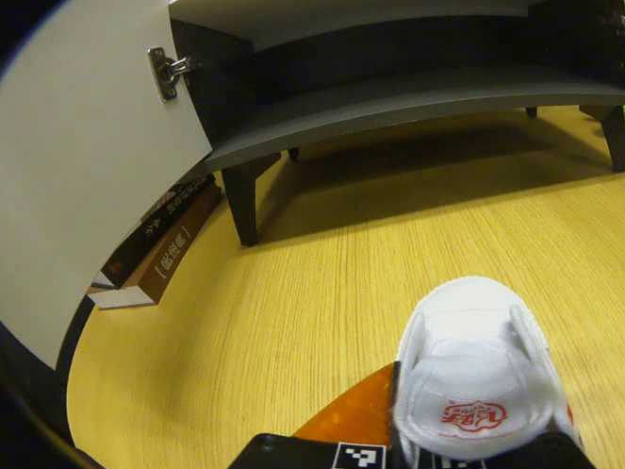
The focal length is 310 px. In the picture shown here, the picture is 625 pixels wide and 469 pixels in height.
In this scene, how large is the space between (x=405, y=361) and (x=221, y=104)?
332mm

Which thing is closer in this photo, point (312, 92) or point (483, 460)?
point (483, 460)

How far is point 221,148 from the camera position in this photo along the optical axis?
0.884 feet

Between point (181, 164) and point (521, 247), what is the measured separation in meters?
0.283

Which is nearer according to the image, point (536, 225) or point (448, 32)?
point (536, 225)

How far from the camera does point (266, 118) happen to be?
12.54 inches

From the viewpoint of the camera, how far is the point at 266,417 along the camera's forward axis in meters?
0.170

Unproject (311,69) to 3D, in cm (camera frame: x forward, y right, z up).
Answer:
(41.5, -2.5, 29.0)

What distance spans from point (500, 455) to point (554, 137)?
0.456 metres

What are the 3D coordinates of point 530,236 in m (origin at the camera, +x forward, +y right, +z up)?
(0.196, 0.173, -0.001)

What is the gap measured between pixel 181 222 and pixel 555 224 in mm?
442

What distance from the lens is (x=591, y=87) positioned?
16.1 centimetres

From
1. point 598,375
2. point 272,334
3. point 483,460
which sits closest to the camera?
point 483,460

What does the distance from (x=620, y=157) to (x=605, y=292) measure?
0.691 feet

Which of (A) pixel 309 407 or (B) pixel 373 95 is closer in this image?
(A) pixel 309 407

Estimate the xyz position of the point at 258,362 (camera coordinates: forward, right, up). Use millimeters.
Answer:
(210, -48, -107)

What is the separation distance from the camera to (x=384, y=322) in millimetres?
197

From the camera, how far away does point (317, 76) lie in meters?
0.416

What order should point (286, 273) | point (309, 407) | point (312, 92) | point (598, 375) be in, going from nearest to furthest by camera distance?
point (598, 375) < point (309, 407) < point (286, 273) < point (312, 92)

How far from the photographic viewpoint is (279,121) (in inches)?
11.02

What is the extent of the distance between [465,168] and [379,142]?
192 millimetres

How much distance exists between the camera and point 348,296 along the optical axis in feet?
0.751

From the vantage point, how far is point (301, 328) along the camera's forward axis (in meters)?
0.221
